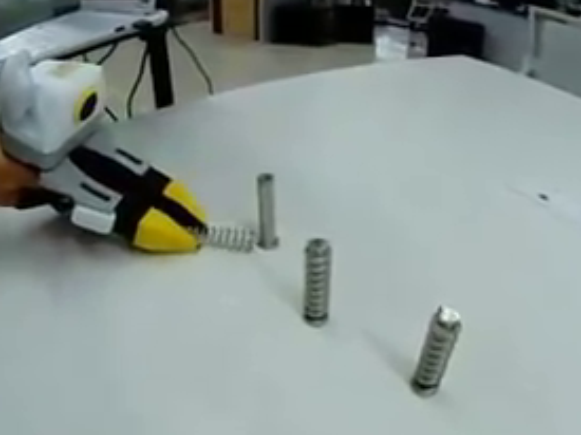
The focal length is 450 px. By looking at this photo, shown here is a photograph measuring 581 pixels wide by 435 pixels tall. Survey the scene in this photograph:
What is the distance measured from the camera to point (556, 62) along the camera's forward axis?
1.00 m

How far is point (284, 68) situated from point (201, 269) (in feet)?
12.34

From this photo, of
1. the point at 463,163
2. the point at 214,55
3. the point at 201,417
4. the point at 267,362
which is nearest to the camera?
the point at 201,417

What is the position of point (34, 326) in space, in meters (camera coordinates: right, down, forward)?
(-0.178, 0.070, 0.269)

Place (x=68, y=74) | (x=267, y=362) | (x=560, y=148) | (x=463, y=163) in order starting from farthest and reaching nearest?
(x=560, y=148)
(x=463, y=163)
(x=68, y=74)
(x=267, y=362)

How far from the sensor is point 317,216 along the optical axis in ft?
1.25

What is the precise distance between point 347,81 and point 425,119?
0.21 m

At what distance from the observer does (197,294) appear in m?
0.30

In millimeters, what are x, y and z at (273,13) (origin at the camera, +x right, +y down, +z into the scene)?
(-186, -2321, 4707)

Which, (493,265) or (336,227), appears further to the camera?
(336,227)

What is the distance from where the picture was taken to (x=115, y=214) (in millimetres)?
310

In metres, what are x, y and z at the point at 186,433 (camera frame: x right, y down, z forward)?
(-0.054, 0.109, 0.206)

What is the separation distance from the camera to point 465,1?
166.74 inches

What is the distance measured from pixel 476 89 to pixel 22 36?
0.80 metres

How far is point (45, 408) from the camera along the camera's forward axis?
8.39 inches

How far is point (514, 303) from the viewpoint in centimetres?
28.8

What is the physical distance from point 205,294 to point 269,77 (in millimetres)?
3525

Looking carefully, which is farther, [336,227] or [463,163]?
[463,163]

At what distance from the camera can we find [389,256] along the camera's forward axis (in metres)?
0.33

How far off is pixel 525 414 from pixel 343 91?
58.4cm

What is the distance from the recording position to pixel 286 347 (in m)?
0.26

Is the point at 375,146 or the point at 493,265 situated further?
the point at 375,146

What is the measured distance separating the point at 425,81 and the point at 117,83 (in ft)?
10.85
